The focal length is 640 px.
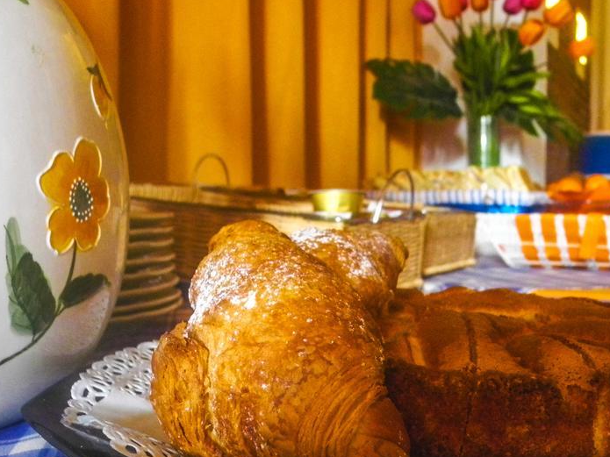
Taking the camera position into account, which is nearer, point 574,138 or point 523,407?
point 523,407

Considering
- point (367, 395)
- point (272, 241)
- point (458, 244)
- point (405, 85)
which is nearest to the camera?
point (367, 395)

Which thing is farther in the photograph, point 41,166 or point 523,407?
point 41,166

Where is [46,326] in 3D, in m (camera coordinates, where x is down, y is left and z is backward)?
(0.07, 0.17, -0.43)

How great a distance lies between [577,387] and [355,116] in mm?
1978

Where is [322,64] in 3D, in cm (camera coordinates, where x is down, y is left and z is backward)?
(-53, -6, -210)

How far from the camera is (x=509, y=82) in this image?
2.23 meters

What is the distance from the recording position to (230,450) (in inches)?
12.4

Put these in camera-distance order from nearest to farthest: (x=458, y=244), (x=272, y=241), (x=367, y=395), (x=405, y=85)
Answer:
(x=367, y=395)
(x=272, y=241)
(x=458, y=244)
(x=405, y=85)

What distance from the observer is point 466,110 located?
2.51 meters

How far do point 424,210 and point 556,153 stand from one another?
237 centimetres

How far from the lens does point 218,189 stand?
3.80 feet

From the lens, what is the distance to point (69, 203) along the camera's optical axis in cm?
43

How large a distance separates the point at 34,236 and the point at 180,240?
2.05 feet

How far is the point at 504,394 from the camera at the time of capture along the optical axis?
0.35 m

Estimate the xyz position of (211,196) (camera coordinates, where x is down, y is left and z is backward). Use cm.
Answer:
(-5, 15, -107)

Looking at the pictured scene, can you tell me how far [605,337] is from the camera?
0.41m

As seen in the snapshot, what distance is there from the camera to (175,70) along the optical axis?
1.51m

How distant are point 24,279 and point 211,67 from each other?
4.25 feet

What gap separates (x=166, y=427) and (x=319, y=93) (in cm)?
182

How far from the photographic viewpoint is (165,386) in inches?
13.6

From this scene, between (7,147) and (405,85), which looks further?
(405,85)

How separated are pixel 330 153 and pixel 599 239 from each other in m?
1.14
